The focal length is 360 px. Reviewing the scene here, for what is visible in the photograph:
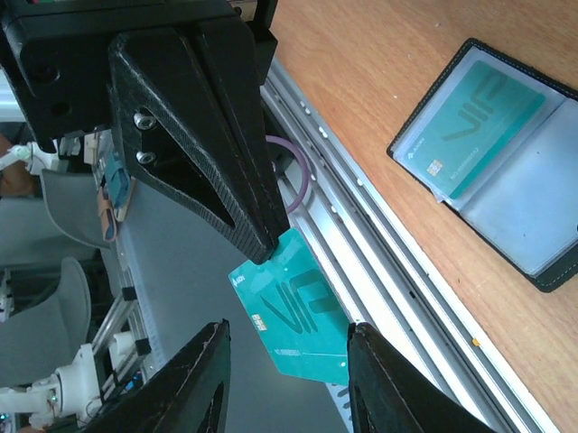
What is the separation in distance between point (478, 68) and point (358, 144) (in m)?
0.115

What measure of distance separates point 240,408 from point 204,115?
0.454 meters

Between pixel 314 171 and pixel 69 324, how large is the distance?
52.39 inches

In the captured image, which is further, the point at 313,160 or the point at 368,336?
the point at 313,160

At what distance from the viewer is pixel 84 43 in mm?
101

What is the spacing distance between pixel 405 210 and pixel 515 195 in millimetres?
84

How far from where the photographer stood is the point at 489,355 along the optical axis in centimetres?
25.0

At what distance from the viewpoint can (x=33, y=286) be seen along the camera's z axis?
2.710m

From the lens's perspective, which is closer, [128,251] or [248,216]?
[248,216]

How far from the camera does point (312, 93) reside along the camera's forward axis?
1.233ft

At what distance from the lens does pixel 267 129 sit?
42.3 cm

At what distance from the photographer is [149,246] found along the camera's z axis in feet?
2.220

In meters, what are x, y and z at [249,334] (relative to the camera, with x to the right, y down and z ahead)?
(-0.046, 0.151, 0.446)

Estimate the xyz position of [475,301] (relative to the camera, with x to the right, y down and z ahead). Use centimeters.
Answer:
(13.7, 6.4, 25.6)

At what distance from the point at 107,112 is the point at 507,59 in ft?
0.821

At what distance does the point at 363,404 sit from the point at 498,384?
0.740 feet

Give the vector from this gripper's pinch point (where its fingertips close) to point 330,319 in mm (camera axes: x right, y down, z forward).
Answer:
(13, -2, 12)

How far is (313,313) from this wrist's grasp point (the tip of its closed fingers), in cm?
2.0

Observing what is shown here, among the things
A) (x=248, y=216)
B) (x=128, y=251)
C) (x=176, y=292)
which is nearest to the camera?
(x=248, y=216)

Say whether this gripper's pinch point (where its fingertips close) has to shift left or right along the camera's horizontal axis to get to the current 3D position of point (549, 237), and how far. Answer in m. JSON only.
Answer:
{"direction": "right", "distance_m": 0.161}

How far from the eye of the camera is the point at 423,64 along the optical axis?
0.286 m

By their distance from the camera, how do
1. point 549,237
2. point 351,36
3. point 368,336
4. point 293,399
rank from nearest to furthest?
point 368,336
point 549,237
point 351,36
point 293,399

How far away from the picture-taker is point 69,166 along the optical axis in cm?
119.9

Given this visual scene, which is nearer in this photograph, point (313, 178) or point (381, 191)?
point (381, 191)

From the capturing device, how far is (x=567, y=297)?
0.711 ft

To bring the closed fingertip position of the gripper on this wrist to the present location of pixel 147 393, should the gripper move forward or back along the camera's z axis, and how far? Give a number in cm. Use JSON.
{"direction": "back", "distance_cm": 3.6}

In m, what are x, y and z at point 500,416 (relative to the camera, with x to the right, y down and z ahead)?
(0.154, 0.145, 0.252)
